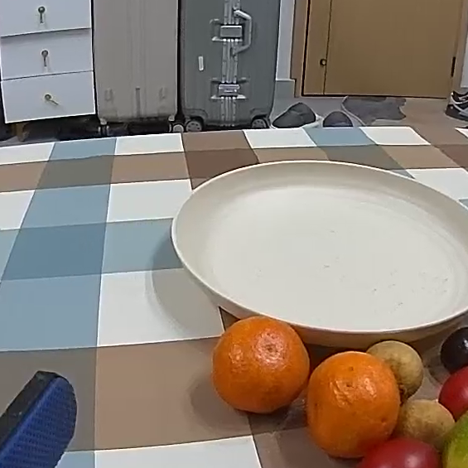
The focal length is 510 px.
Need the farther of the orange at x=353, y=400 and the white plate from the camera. The white plate.
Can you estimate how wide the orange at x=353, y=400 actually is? Around 3.5 cm.
